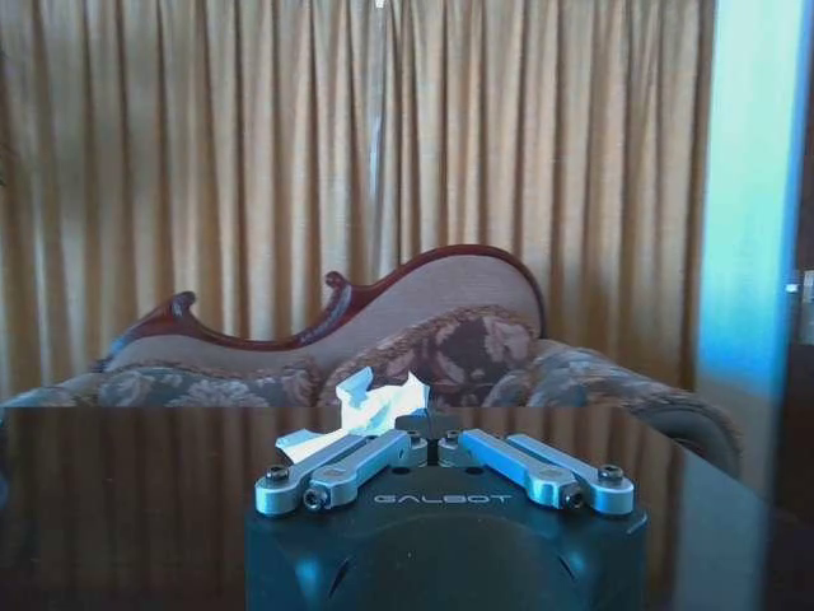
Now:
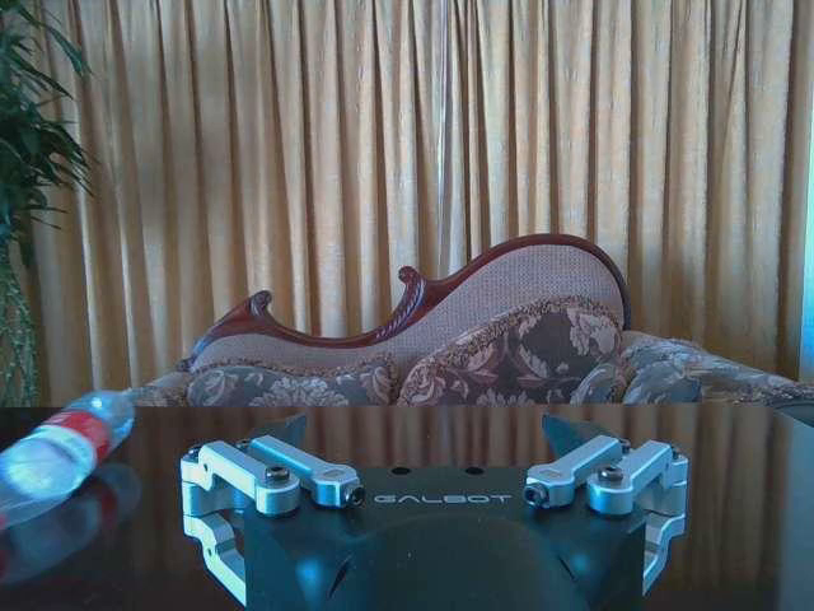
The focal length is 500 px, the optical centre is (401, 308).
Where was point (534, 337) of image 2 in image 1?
[452, 344]
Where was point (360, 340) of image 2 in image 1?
[285, 343]
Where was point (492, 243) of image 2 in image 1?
[421, 252]
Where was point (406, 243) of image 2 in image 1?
[337, 248]
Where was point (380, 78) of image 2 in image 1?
[317, 83]
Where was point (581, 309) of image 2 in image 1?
[497, 318]
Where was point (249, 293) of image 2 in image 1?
[174, 293]
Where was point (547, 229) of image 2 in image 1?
[475, 240]
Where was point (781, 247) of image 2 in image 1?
[686, 265]
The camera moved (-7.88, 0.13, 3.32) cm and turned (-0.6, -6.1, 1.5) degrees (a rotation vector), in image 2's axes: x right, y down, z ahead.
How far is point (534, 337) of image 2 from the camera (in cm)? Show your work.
In image 1: (452, 344)
Lens distortion: small
Without the rotation = (452, 344) rotated by (0.6, 6.1, -1.5) degrees = (507, 337)
Parallax in x = 507 - 534 = -27 px
Pixels from centre = 507 - 401 = 106 px
Depth = (focal length × move right - pixels from centre × move ahead) / parallax = (500 × (-7.88) - 106 × 3.32) / (-27) = (-3940 - 351.92) / (-27) = -4291.92 / (-27) = 159.0 cm
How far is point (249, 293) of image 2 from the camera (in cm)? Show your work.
In image 1: (174, 293)
Lens distortion: small
Without the rotation = (174, 293) rotated by (0.6, 6.1, -1.5) degrees = (235, 294)
Parallax in x = 235 - 249 = -14 px
Pixels from centre = 235 - 401 = -166 px
Depth = (focal length × move right - pixels from centre × move ahead) / parallax = (500 × (-7.88) - (-166) × 3.32) / (-14) = (-3940 - (-551.12)) / (-14) = -3388.88 / (-14) = 242.1 cm
